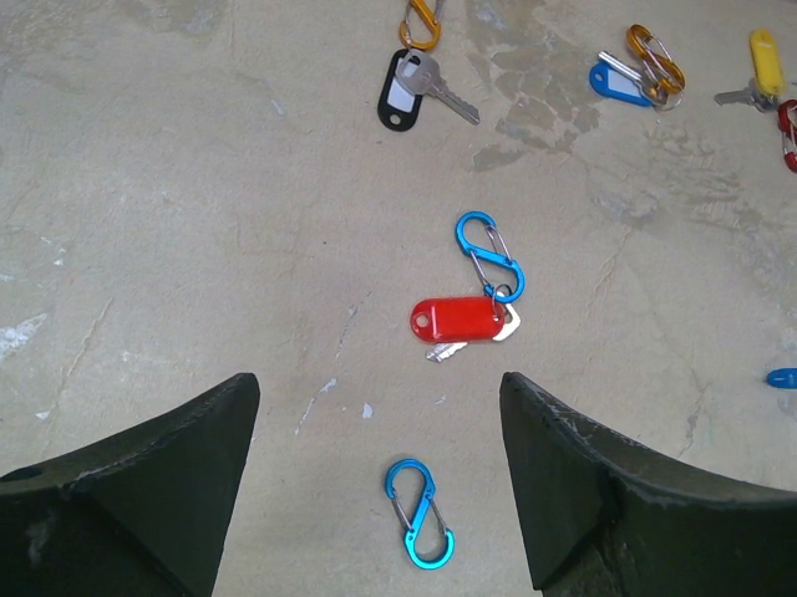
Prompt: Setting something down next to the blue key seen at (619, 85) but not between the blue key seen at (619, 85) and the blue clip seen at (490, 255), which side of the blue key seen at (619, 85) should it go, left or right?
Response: right

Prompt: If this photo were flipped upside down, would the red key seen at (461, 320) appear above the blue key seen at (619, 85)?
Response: yes

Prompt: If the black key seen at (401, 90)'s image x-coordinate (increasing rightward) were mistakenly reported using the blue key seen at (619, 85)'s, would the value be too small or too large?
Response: too large

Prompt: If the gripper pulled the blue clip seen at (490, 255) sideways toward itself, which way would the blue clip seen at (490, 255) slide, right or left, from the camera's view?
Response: left

